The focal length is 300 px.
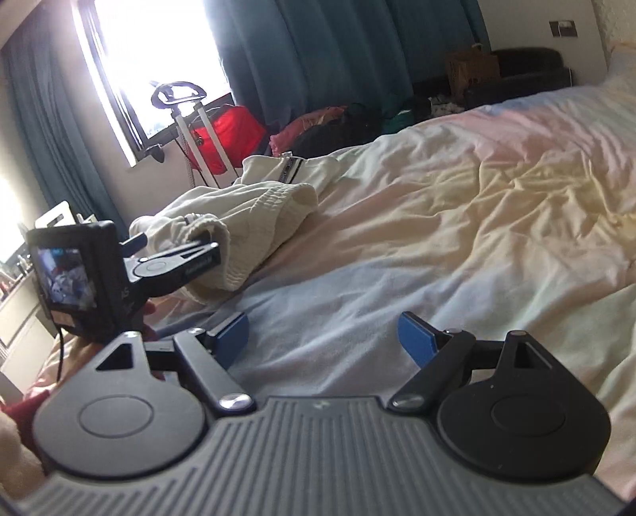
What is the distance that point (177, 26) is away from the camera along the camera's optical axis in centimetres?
123.0

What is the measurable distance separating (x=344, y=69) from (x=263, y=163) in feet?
3.755

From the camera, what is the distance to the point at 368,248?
0.333 meters

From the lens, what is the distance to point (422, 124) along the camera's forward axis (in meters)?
0.610

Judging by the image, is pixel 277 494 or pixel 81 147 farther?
pixel 81 147

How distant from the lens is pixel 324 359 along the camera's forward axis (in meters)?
0.217

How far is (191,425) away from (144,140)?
2028 millimetres

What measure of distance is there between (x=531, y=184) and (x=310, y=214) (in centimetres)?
32.0

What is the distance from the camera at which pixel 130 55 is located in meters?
1.266

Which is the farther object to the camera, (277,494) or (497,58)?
(497,58)

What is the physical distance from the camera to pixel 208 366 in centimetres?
7.0

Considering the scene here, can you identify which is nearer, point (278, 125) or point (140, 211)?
point (278, 125)

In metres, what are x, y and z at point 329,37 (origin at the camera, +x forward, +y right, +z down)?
(1.273, 0.027, -1.106)

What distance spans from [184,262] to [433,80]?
1705mm

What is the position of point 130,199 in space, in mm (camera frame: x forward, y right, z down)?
(1614, -1262, -315)

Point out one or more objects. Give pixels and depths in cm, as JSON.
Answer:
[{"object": "pastel-sheeted bed", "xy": [496, 206], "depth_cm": 30.5}]

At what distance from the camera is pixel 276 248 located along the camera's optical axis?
391mm

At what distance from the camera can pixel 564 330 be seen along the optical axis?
15.3cm
